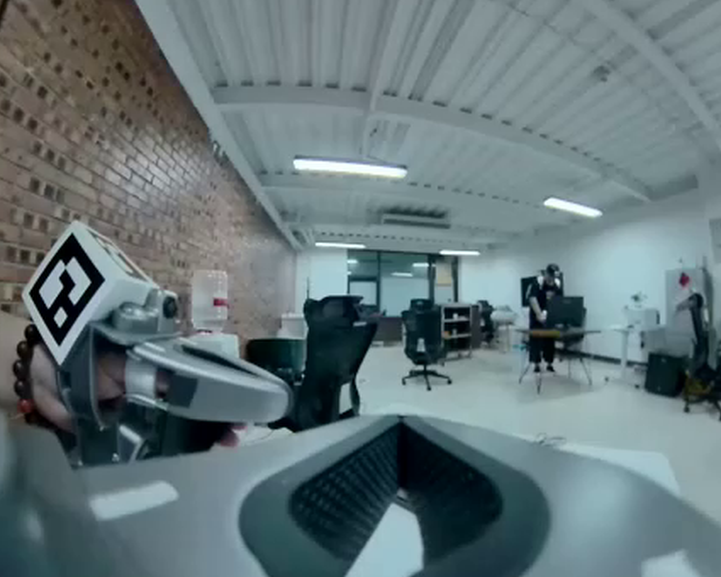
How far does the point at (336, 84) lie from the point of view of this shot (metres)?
Approximately 1.83 metres
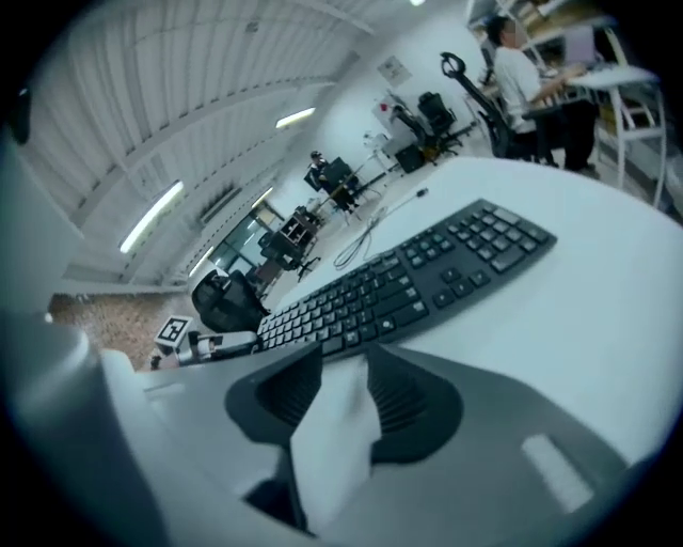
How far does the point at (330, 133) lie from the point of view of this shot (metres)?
Approximately 3.60 metres
